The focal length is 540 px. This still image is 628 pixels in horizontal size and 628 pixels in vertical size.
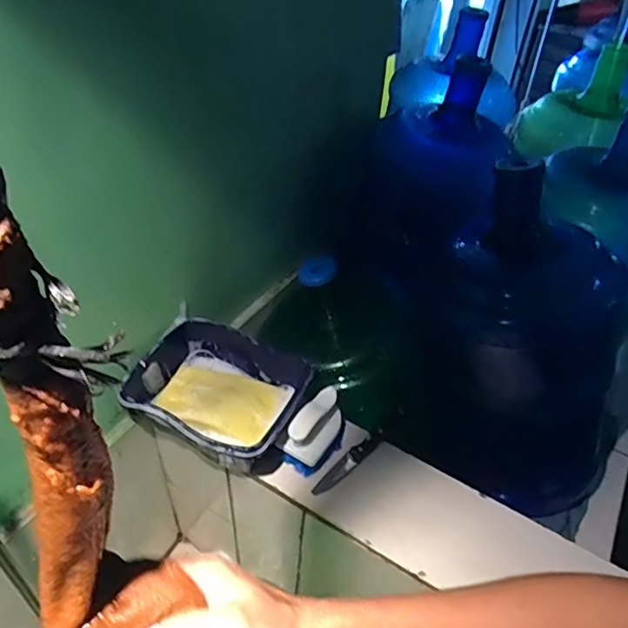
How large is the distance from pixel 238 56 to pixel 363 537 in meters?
1.002

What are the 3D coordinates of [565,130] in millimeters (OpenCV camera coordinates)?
(471, -342, 1001)

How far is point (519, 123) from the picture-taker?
3.538 feet

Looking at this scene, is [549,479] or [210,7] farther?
[210,7]

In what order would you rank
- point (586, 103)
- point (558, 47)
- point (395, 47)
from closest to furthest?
point (586, 103), point (395, 47), point (558, 47)

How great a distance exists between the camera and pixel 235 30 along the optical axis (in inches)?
43.86

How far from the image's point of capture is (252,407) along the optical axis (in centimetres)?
68.5

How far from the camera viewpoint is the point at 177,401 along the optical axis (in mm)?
683

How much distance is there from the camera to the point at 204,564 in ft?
1.176

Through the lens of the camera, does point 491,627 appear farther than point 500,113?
No

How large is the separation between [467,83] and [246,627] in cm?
80.2

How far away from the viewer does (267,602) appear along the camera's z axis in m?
0.348

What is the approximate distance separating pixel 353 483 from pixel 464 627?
1.002ft

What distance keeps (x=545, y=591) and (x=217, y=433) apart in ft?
1.328

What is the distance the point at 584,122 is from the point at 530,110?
4.41 inches

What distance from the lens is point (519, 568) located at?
574 mm

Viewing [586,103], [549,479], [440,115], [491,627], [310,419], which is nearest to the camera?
[491,627]

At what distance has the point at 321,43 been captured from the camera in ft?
3.699

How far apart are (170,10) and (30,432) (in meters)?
1.125

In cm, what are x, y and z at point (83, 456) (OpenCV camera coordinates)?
(-10.8, 6.7, 25.1)

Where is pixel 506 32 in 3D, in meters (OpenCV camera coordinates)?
(0.734, -1.072, 2.040)

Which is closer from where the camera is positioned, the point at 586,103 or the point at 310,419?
the point at 310,419

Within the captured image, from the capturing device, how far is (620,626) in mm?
331
